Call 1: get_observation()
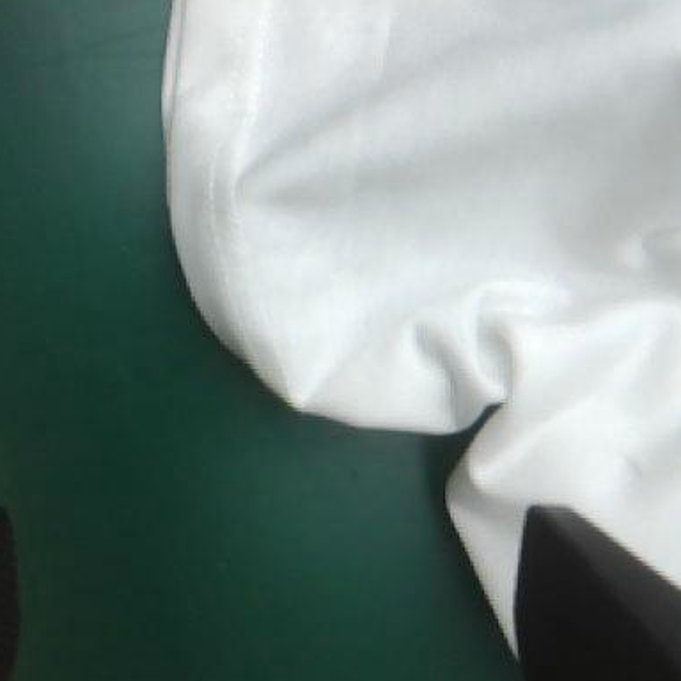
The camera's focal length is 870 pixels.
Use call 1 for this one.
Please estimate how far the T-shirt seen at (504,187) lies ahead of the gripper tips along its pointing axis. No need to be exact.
about 113 mm
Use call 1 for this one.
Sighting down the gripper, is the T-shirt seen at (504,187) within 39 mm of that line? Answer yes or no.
no
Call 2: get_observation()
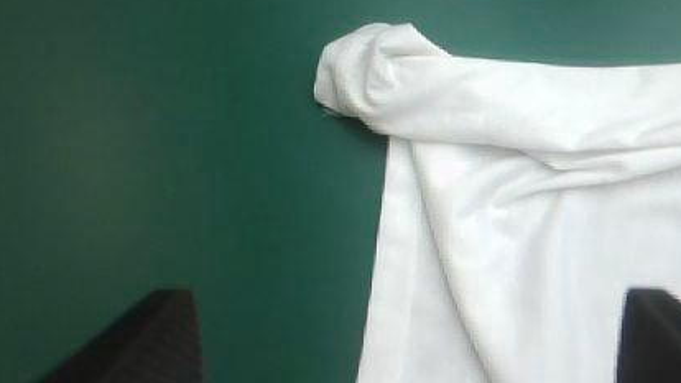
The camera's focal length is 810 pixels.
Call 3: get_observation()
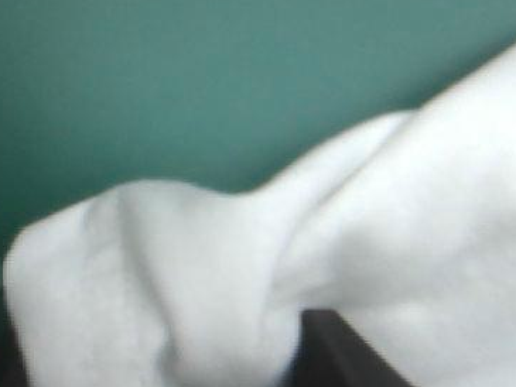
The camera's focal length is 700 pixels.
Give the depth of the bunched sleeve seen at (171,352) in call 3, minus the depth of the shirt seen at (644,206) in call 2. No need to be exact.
-296 mm
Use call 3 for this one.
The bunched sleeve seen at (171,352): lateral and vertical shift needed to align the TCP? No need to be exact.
3 mm left and 8 mm up
